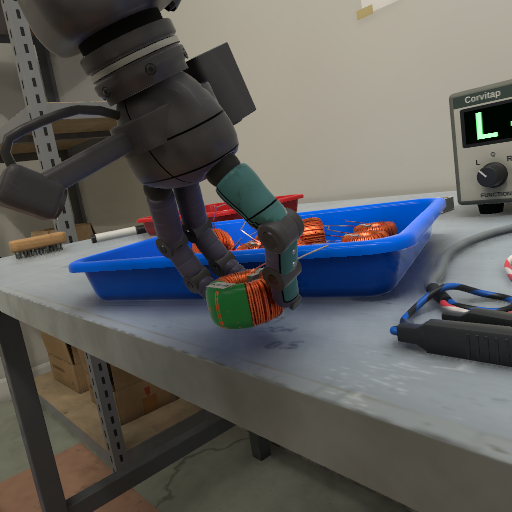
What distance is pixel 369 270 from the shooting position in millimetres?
251

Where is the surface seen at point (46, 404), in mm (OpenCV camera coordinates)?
(-771, 546, 1699)

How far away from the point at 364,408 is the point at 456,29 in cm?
77.1

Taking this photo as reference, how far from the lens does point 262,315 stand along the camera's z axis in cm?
20.0

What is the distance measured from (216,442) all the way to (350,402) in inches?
54.35

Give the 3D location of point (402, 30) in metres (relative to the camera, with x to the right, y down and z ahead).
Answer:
(0.254, -0.391, 0.800)

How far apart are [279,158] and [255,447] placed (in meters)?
0.794

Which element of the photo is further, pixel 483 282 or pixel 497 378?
pixel 483 282

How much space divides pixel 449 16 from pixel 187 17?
73.0 centimetres

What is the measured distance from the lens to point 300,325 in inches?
9.20

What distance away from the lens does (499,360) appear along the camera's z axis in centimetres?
15.8

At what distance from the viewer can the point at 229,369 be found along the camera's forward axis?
196mm

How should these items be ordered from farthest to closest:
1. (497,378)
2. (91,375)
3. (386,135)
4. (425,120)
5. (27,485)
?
(27,485) → (91,375) → (386,135) → (425,120) → (497,378)

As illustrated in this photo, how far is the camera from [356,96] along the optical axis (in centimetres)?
89.8

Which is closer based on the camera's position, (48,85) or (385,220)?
(385,220)

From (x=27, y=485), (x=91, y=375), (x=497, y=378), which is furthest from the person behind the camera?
(x=27, y=485)

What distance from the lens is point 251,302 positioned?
7.78 inches

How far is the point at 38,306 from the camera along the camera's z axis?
15.80 inches

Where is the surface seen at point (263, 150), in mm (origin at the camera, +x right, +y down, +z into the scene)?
(18, -257, 1123)

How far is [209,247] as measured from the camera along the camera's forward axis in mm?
232

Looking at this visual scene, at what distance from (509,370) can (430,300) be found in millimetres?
86

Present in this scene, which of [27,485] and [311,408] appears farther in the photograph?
[27,485]

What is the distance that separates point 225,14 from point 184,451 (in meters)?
1.062
